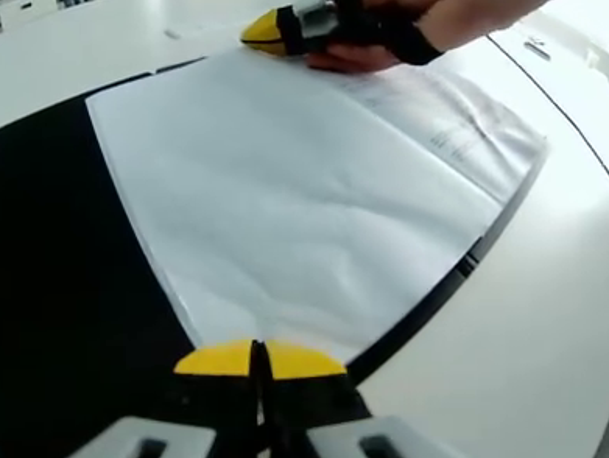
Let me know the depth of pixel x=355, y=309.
5.6 inches
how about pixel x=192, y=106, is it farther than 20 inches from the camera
nope
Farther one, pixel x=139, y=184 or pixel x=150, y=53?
pixel x=150, y=53
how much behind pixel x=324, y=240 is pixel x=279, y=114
2.7 inches
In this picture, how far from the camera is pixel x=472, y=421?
4.5 inches
